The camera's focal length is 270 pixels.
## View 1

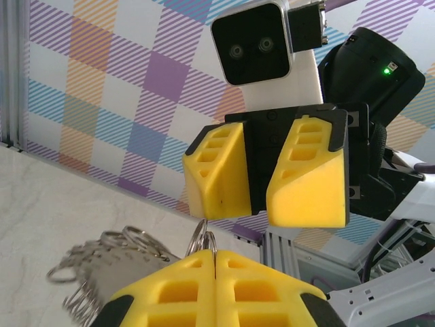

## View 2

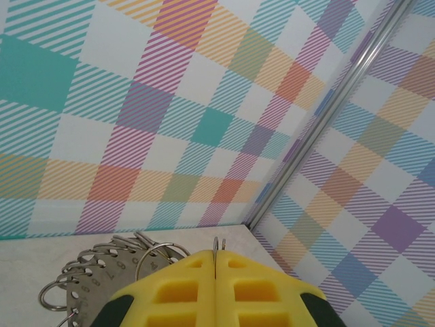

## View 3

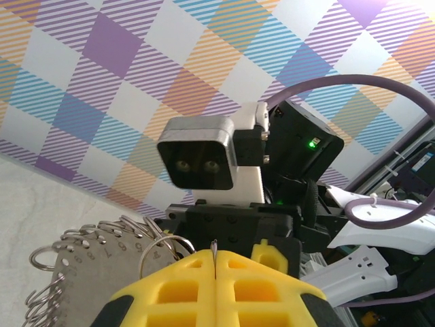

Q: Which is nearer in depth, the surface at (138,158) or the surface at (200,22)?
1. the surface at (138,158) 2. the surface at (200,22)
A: 2
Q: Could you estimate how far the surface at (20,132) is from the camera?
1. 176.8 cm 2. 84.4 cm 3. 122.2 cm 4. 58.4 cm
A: 4
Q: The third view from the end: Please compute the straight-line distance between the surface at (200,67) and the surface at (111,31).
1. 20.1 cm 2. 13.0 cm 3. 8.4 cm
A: 1
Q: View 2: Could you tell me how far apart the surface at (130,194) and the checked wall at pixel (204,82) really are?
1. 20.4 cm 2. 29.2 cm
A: 2
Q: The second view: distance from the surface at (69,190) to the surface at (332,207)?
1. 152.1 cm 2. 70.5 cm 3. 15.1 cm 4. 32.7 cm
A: 2
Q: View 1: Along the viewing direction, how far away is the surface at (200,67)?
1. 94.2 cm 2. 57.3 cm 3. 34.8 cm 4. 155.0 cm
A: 2
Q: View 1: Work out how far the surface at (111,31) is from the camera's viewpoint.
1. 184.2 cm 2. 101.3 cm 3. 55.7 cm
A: 3
